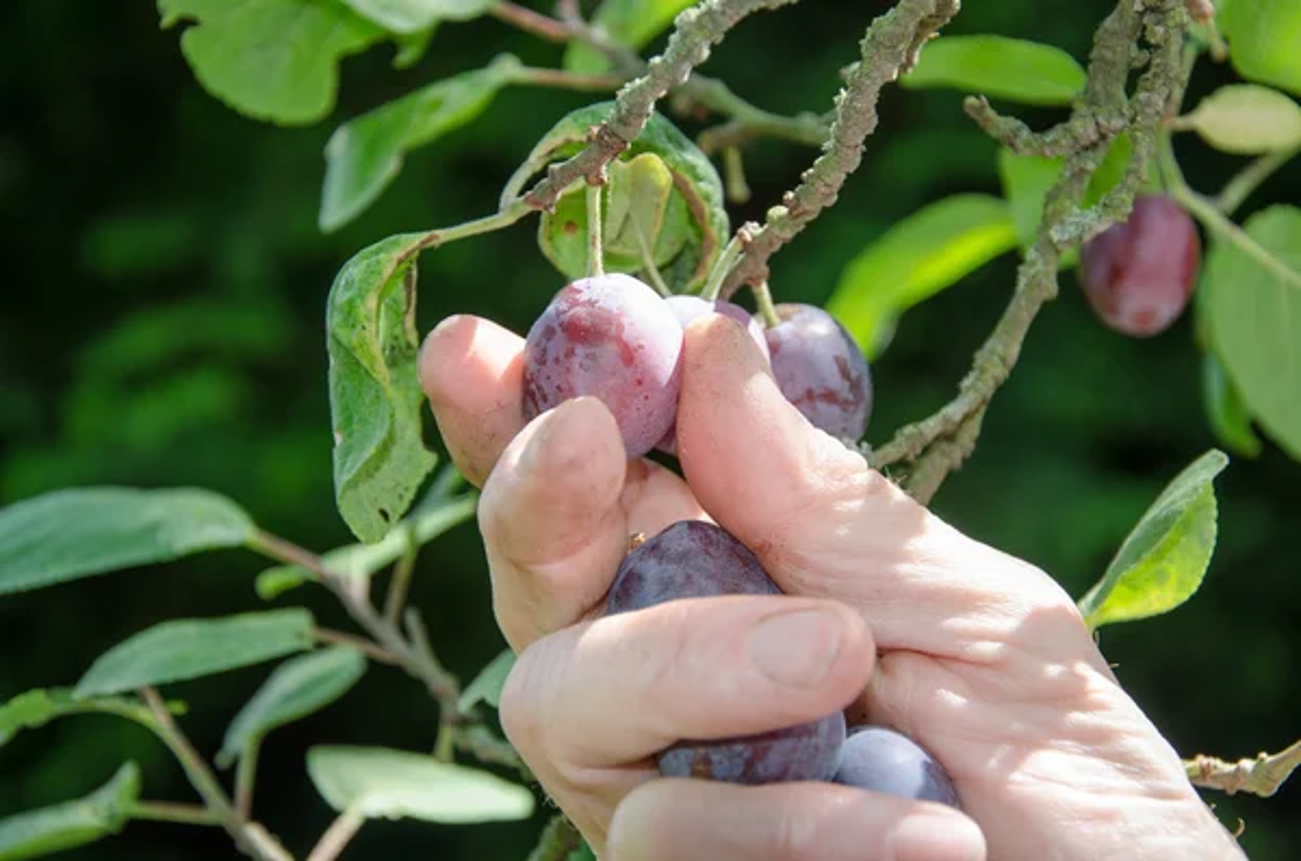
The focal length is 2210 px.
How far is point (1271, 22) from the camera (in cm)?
43.7
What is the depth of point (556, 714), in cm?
32.0
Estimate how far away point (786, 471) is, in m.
0.343
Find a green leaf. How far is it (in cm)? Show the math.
Pixel: (376, 387)
Edge pixels: (376, 541), (380, 241)
Apparent span = √((380 − 376)² + (541 − 241)²) = 300 px
Physical span ≈ 4.8 cm
Depth = focal length × physical span ÷ apparent span = 2210 × 4.8 ÷ 300 = 35.4 cm
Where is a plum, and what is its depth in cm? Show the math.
Pixel: (714, 577)
Edge pixels: (664, 530), (779, 779)
Apparent span = √((779 − 664)² + (779 − 530)²) = 274 px
Physical span ≈ 4.1 cm
Depth = focal length × physical span ÷ apparent span = 2210 × 4.1 ÷ 274 = 33.1 cm
